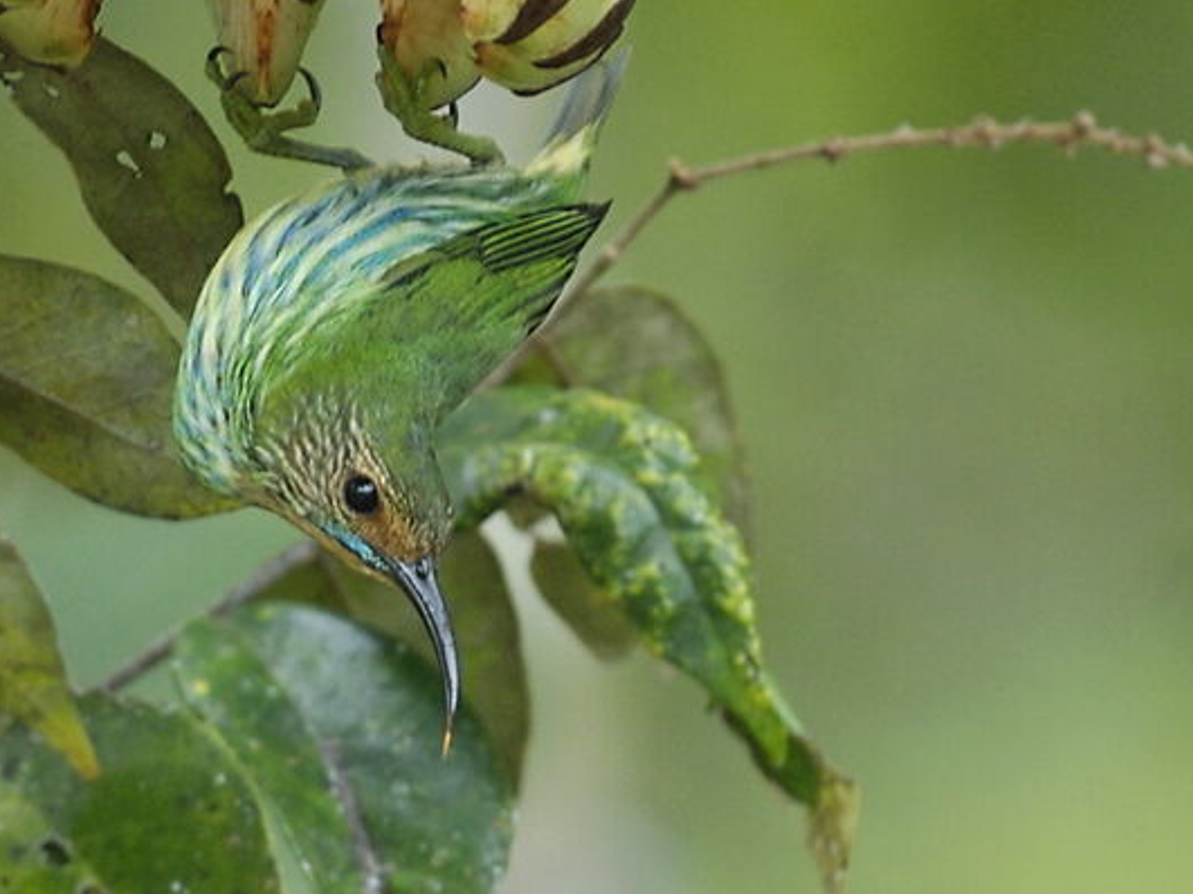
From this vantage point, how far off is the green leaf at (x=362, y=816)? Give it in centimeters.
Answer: roughly 43.3 centimeters
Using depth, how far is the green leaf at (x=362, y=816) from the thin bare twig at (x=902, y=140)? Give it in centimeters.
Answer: roughly 9.9 centimeters
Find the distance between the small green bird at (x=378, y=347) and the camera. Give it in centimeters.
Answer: roughly 41.1 centimeters
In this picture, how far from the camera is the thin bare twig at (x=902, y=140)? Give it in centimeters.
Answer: roughly 44.0 centimeters
